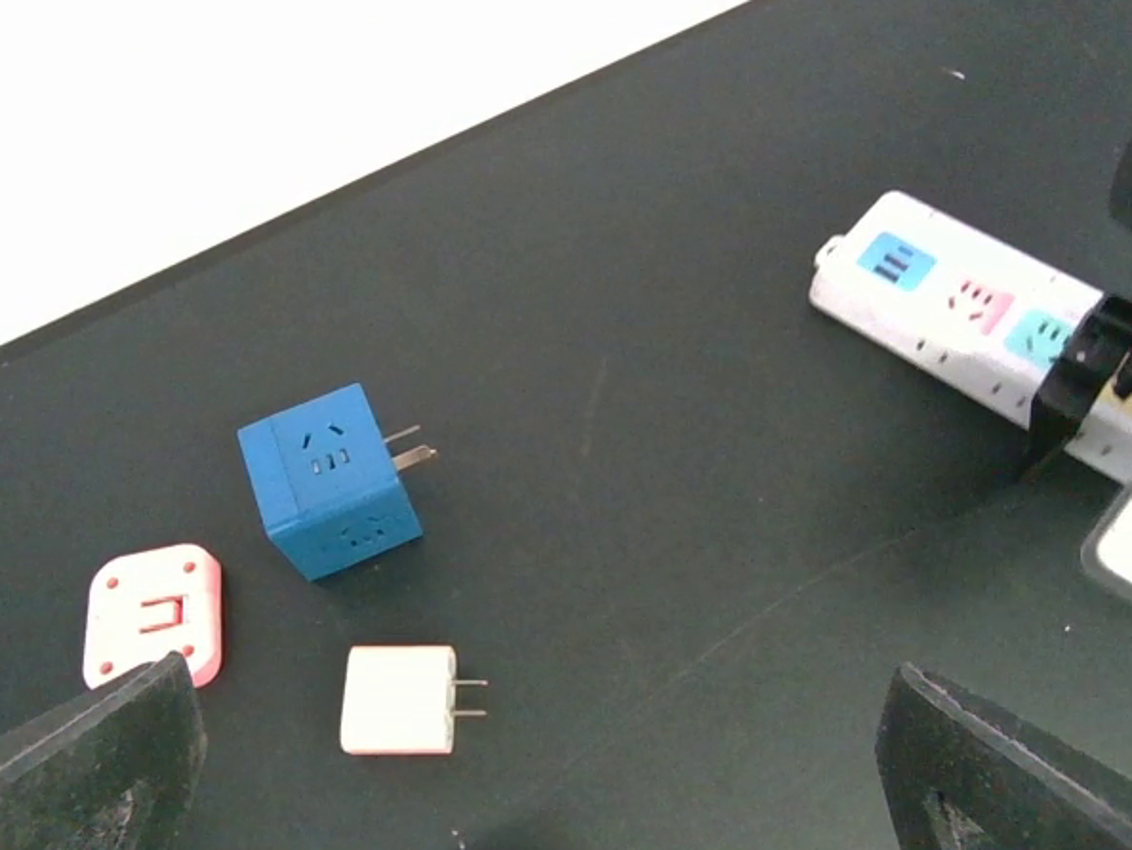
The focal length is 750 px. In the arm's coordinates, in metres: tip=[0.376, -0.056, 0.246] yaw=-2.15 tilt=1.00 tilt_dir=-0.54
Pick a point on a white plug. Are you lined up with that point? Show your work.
White plug: at (401, 694)
Where the gripper would land if lowered straight down: (570, 845)
Offset right in the image ≈ -0.067 m
Offset up in the image ≈ 0.052 m
Image right, in the arm's axes = (cos(yaw), sin(yaw)) = (cos(-2.15), sin(-2.15)) = (-0.547, -0.837)
Image up, in the arm's axes = (-sin(yaw), cos(yaw)) = (0.837, -0.547)
Move = offset right × image right + offset up × image up = -0.067 × (-0.547, -0.837) + 0.052 × (0.837, -0.547) = (0.080, 0.028) m
Goal = tip + move = (0.376, -0.056) + (0.080, 0.028) = (0.456, -0.028) m
Length of the move = √(0.080² + 0.028²) = 0.085 m
Lined up (within 0.02 m)? 0.085 ≥ 0.02, so no
